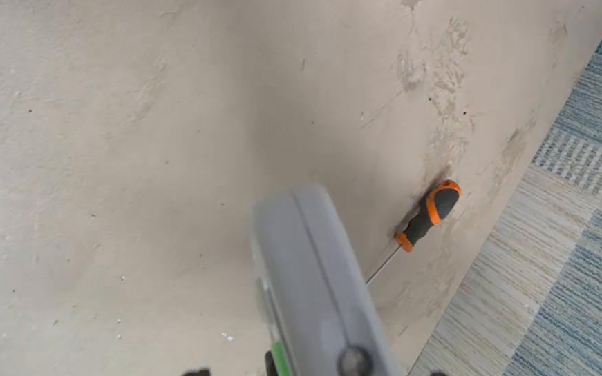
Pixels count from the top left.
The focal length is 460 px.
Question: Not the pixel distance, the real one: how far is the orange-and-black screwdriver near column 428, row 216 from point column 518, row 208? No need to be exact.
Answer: 0.36 metres

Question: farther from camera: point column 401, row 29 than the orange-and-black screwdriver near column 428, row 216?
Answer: no

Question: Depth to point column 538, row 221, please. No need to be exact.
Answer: 0.71 metres

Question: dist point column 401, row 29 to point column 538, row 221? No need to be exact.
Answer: 0.53 metres

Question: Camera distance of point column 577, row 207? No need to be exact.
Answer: 0.69 metres

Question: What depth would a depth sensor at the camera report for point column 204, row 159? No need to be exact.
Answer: 0.24 metres

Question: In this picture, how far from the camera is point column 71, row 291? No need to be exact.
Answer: 0.22 metres

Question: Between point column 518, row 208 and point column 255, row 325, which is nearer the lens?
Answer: point column 255, row 325

